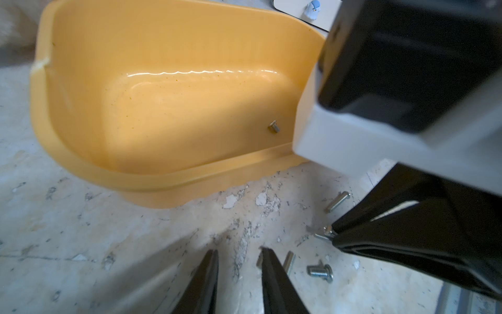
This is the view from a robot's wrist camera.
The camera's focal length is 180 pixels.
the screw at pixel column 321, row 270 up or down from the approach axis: down
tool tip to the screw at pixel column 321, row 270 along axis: 0.021 m
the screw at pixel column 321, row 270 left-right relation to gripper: right
